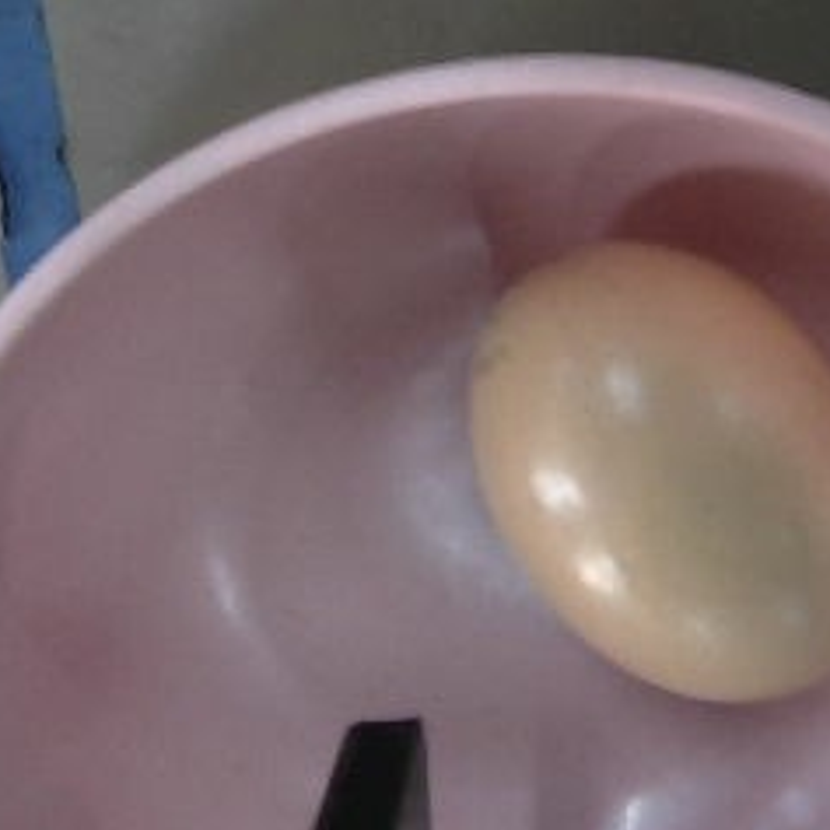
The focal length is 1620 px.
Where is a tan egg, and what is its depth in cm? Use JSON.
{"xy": [674, 460], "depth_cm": 17.5}
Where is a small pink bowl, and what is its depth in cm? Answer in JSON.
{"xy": [183, 548], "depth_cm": 19.4}
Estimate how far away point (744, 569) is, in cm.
17.8
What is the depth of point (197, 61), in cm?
19.5
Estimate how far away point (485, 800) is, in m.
0.211
